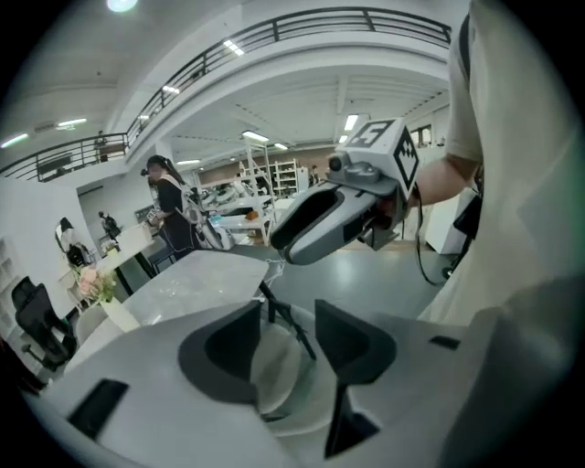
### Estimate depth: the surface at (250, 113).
97.2 in

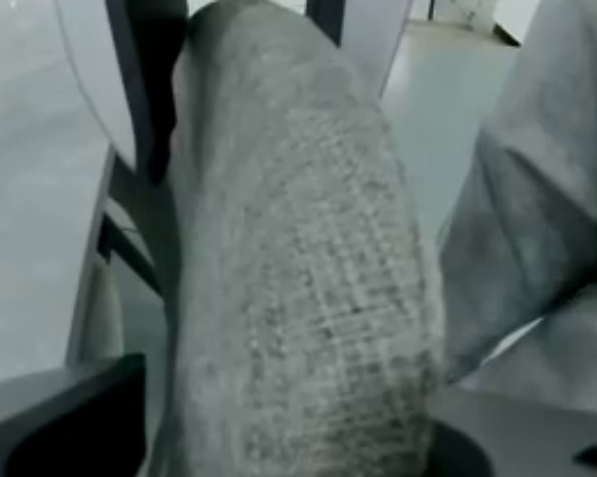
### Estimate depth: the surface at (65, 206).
4.9 in

